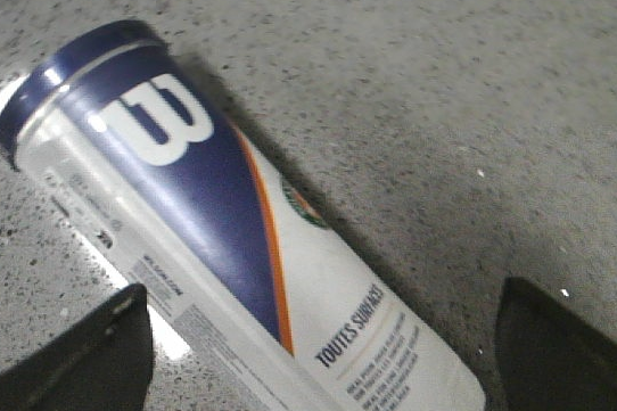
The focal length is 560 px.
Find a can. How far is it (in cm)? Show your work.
Location: (150, 172)
Opposite edges: (180, 333), (310, 207)
Span in the image = sqrt((310 - 180)**2 + (333 - 207)**2) = 181 px
Real span ~ 6.7 cm
Depth = focal length * real span / span in the image = 560 * 6.7 / 181 = 20.7 cm
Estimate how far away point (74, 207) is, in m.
0.205
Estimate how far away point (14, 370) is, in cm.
8.2
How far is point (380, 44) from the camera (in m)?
0.286
